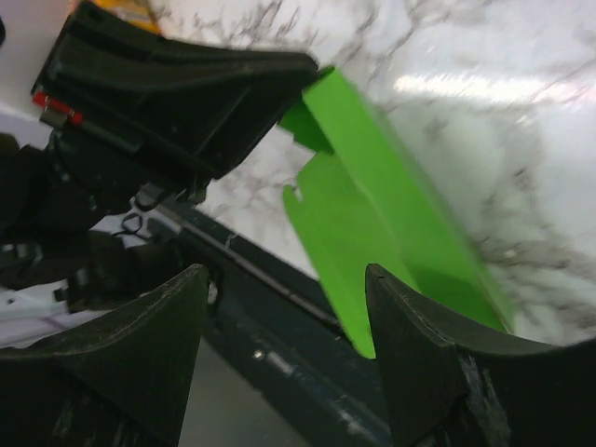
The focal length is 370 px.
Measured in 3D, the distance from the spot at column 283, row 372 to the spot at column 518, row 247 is 25.3 centimeters.
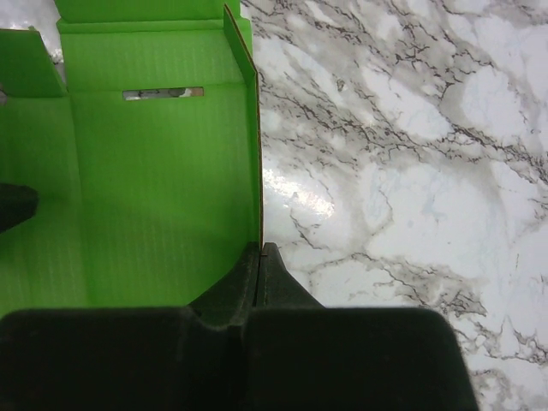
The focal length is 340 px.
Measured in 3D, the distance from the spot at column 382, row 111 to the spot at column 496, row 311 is 18.6 centimeters.
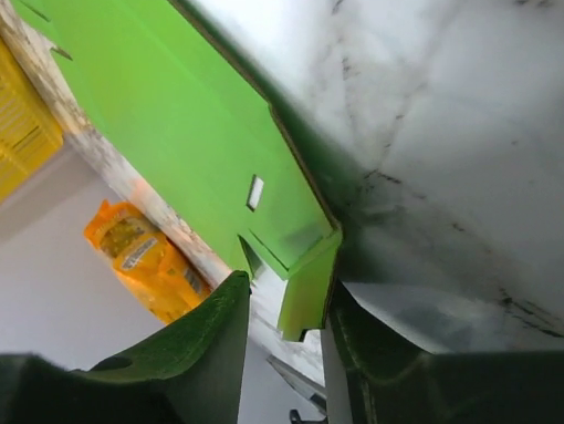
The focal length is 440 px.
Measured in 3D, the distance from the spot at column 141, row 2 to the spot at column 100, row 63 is 8.1 centimeters.
